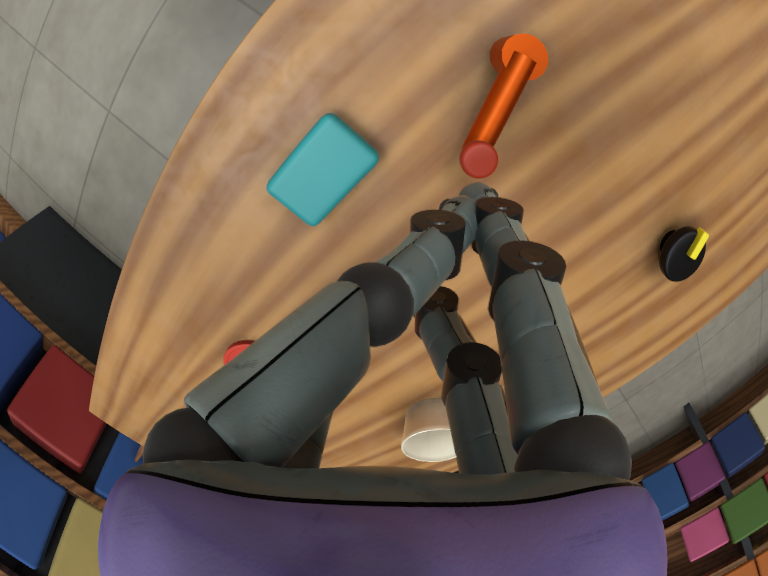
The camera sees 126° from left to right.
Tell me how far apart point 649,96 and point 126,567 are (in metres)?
0.403

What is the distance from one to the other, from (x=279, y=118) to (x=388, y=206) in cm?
12.5

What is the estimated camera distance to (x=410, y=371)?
0.440m

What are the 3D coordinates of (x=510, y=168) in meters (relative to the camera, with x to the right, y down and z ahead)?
(0.112, -0.106, 0.284)

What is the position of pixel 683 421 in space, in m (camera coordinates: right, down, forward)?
(2.572, 1.147, 2.072)

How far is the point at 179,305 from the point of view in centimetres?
38.9

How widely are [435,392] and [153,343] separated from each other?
41.7 cm

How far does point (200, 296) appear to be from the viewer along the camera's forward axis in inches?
14.92

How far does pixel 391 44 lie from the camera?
0.745ft

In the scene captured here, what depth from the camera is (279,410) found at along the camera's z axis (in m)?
0.049

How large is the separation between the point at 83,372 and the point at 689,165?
1531mm

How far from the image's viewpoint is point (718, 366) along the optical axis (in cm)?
166.0

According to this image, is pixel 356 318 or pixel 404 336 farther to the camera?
pixel 404 336

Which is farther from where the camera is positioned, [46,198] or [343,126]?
[46,198]

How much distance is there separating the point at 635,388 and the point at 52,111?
3378 mm

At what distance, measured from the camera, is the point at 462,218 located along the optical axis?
99 millimetres

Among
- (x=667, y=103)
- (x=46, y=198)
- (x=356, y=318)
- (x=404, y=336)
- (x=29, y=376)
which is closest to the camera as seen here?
(x=356, y=318)

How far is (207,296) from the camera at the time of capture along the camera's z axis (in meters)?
0.379

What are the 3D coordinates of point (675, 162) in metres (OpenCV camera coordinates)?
(0.304, -0.131, 0.259)

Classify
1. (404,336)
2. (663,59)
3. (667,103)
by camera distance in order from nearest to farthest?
(663,59)
(667,103)
(404,336)

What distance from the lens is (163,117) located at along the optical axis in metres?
0.941

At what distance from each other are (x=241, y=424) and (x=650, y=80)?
382mm

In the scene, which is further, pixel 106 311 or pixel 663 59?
pixel 106 311
